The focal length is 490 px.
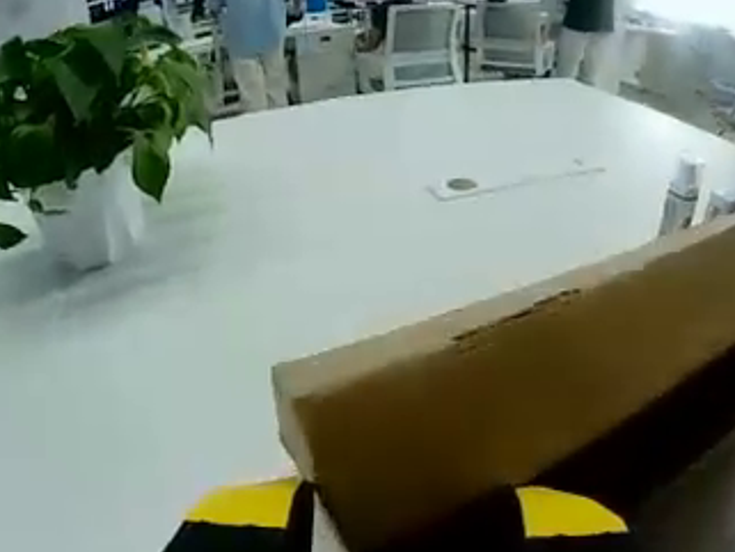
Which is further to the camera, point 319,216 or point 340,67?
point 340,67

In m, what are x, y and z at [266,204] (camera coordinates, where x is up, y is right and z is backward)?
(0.094, -0.135, -0.632)

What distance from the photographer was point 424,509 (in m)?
0.101

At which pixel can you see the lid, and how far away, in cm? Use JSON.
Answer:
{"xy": [550, 353], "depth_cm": 11.3}

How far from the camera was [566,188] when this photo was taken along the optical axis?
61.2cm

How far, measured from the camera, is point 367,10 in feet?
8.938

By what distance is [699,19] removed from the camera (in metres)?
3.351

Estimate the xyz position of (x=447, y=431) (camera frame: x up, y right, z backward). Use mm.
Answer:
(-35, 18, -104)

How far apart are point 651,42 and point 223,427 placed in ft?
16.281

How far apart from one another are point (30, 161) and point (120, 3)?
261.73 inches

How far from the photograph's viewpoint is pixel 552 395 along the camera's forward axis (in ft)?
0.366

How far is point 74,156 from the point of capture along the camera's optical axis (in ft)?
1.358

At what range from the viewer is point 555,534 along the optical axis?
77 millimetres

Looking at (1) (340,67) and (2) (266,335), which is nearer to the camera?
(2) (266,335)

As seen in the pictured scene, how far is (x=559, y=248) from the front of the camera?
49.1cm

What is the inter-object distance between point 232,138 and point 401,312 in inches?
25.11

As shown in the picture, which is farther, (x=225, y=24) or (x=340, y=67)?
(x=340, y=67)

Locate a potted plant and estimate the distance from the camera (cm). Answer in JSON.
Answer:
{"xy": [74, 133], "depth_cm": 40.3}

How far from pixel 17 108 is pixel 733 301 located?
1.860 feet
